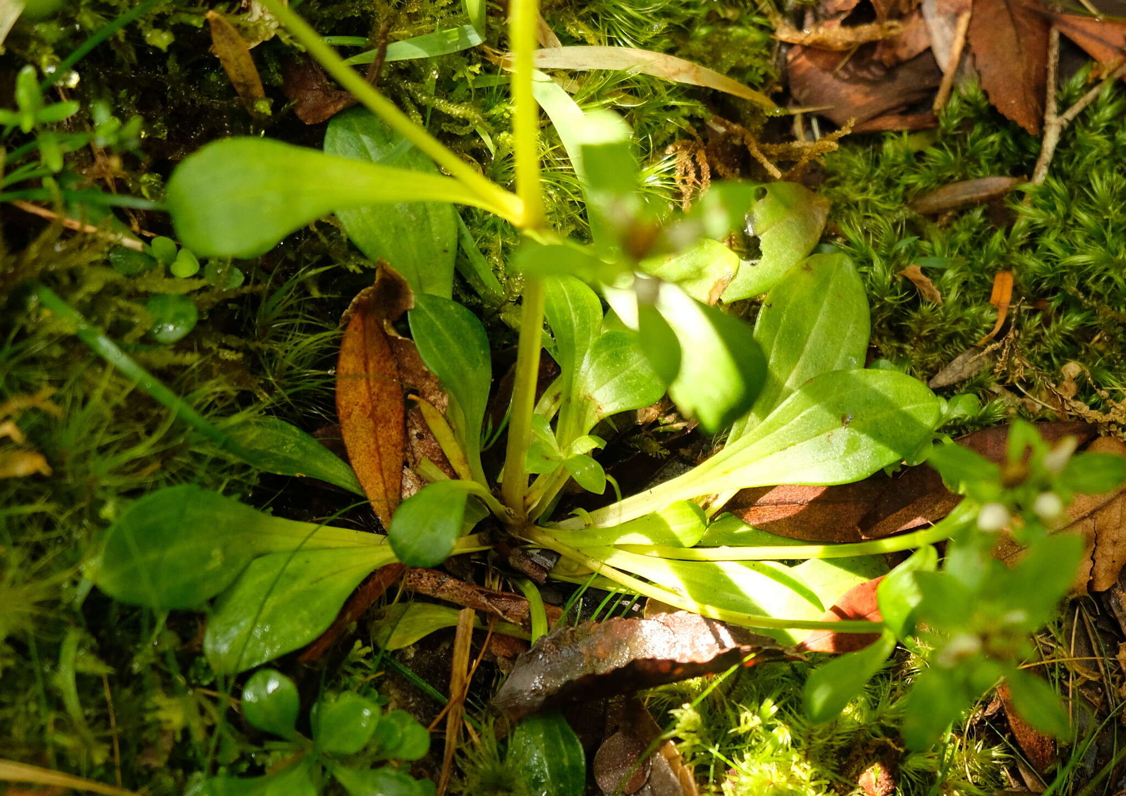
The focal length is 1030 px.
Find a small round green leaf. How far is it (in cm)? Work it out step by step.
Pixel: (345, 723)
Endpoints: (313, 737), (379, 707)
Size in the image = √((379 - 313)² + (737 - 707)²) = 72 px
Physical size ≈ 1.1 cm
Distance = focal length · physical size / size in the image = 1030 · 1.1 / 72 = 15.7 cm
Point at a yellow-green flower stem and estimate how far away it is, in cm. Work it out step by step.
Pixel: (690, 602)
Endpoints: (522, 535), (879, 630)
Size in the image = √((879 - 522)² + (630 - 535)²) = 369 px
Physical size ≈ 6.4 cm
Distance = focal length · physical size / size in the image = 1030 · 6.4 / 369 = 17.9 cm
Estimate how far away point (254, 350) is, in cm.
18.0
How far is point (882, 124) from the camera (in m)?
0.233
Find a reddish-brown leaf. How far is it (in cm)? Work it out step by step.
Pixel: (626, 659)
Endpoints: (504, 681), (770, 638)
Size in the image = √((770 - 504)² + (681 - 638)²) = 269 px
Physical size ≈ 4.4 cm
Distance = focal length · physical size / size in the image = 1030 · 4.4 / 269 = 16.8 cm
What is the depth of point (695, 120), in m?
0.226
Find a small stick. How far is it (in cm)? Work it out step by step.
Pixel: (79, 225)
Endpoints: (12, 202), (143, 248)
Size in the image = √((143 - 12)² + (248 - 202)²) = 139 px
Physical size ≈ 2.1 cm
Distance = focal length · physical size / size in the image = 1030 · 2.1 / 139 = 15.6 cm
